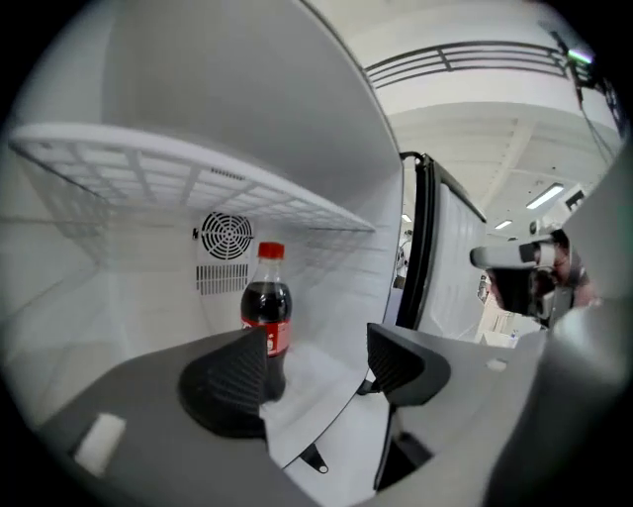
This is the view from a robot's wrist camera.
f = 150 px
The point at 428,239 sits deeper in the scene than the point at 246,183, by 12.3 cm.
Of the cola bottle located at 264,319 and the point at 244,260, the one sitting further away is the point at 244,260.
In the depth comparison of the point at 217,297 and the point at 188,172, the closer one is the point at 188,172.
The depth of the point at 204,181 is 7.6 cm.
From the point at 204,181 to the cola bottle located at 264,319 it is 14.3 cm.
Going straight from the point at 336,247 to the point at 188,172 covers 25.9 cm.
